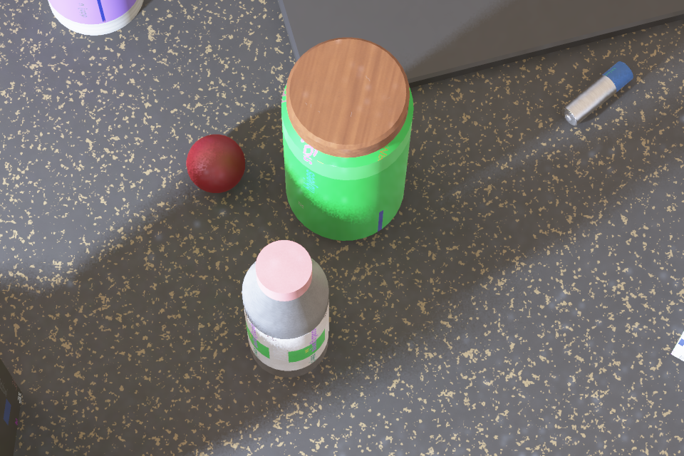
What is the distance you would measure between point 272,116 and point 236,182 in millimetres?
60

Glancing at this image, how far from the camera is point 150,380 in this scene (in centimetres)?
101.2

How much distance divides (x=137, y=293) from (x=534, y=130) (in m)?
0.27

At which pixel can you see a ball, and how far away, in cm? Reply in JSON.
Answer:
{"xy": [216, 163], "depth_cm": 102.4}

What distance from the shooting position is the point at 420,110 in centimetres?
107.6

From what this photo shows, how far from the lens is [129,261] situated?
3.406 ft

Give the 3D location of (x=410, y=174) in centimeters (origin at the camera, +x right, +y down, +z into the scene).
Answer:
(4.2, -3.4, 106.0)

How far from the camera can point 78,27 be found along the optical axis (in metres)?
1.08

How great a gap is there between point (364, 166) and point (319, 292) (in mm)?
73

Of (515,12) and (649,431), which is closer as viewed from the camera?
(649,431)

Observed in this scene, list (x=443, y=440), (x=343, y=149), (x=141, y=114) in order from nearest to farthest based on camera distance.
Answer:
(x=343, y=149) < (x=443, y=440) < (x=141, y=114)

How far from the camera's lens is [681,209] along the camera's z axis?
1054mm

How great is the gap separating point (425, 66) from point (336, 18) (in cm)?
6.6

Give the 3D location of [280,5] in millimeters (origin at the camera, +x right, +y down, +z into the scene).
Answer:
(-40, -143, 1091)

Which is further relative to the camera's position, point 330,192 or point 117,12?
point 117,12

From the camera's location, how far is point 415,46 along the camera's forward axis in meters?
1.08

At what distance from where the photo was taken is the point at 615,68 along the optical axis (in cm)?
107.2

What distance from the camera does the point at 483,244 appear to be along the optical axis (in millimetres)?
1044

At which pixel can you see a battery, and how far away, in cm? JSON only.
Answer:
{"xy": [597, 93], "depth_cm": 106.6}
